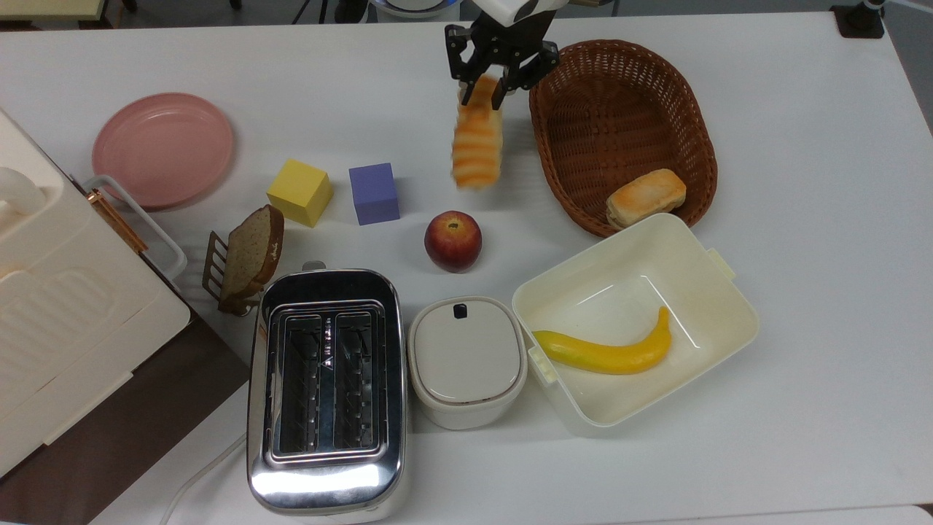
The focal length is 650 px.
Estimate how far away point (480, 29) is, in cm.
71.0
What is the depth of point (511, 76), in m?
0.763
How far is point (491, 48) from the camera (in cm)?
72.1
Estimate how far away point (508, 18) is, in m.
0.610
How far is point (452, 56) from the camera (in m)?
0.737
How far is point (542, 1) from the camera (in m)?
0.631
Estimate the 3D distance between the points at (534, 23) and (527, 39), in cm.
2.2
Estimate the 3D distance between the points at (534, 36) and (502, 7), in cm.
9.6
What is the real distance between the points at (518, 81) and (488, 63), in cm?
5.8
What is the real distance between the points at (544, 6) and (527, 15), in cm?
2.7
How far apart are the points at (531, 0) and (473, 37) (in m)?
0.116
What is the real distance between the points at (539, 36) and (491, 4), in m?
0.104
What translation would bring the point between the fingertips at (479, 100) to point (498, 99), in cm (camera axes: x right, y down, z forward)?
2.3, 0.3, -1.4
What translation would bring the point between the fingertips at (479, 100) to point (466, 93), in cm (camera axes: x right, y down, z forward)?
-1.7, -0.1, -2.8
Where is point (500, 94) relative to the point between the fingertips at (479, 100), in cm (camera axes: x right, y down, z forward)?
2.6, -0.2, -2.1
